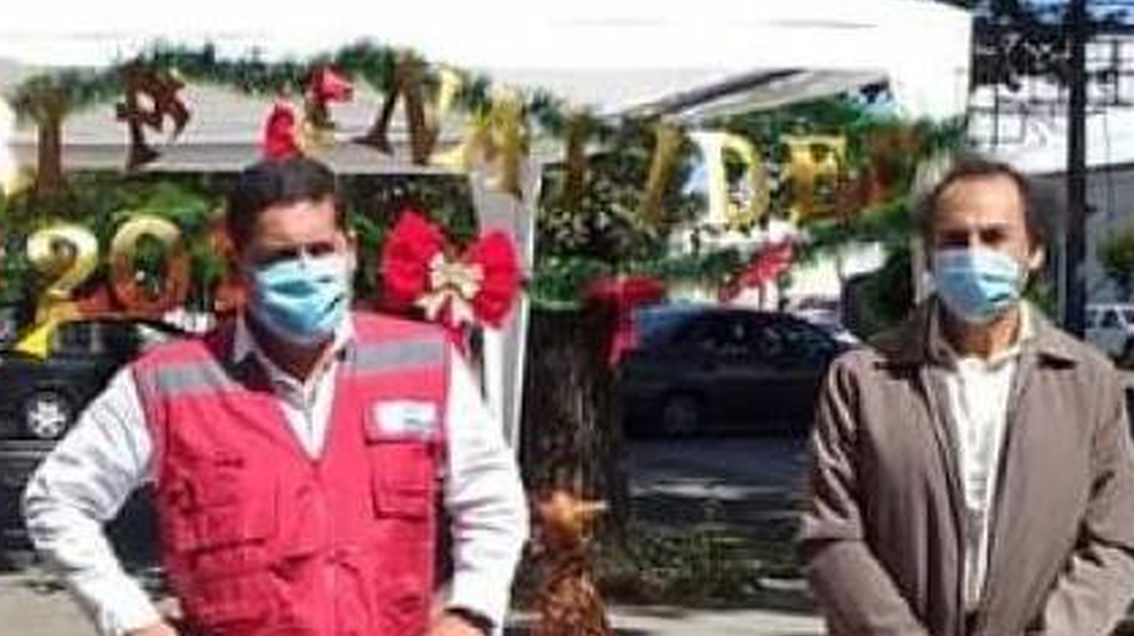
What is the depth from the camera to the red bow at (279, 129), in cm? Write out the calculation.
Edges: (281, 99), (281, 158)
Physical size parallel to the image plane ≈ 13.1 cm
Size in pixels = 158 − 99 = 59 px
Focal length ≈ 2190 px
Depth = focal length × physical size ÷ size in pixels = 2190 × 13.1 ÷ 59 = 486.3 cm
